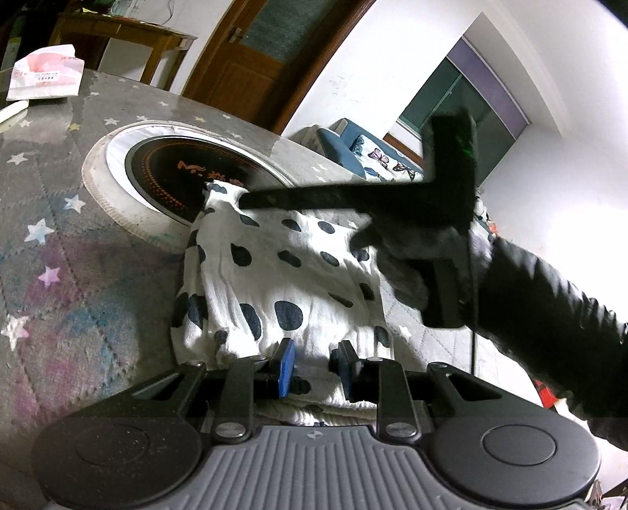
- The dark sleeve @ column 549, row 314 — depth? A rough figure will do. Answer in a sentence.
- The depth of the dark sleeve @ column 549, row 314 is 0.21 m.
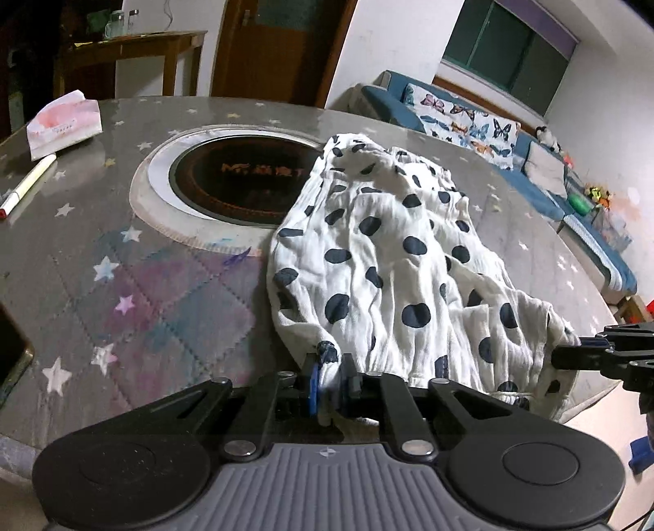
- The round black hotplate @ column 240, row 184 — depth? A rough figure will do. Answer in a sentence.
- The depth of the round black hotplate @ column 240, row 184 is 0.32 m.
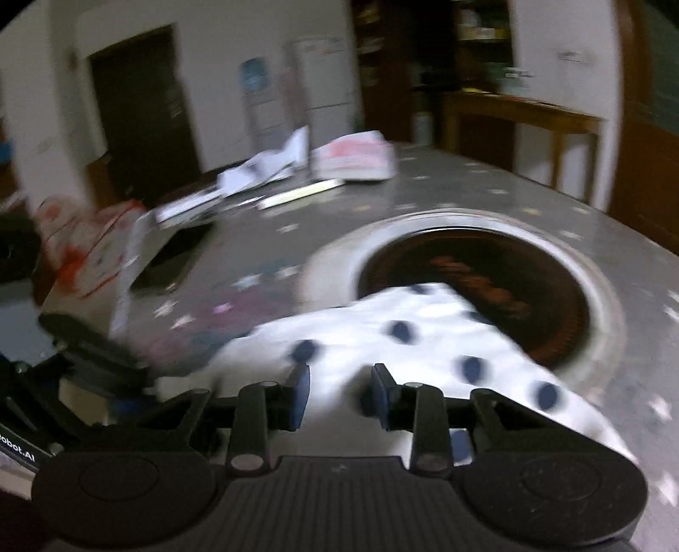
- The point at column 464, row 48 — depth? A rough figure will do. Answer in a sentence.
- The depth of the point at column 464, row 48 is 1.77 m.
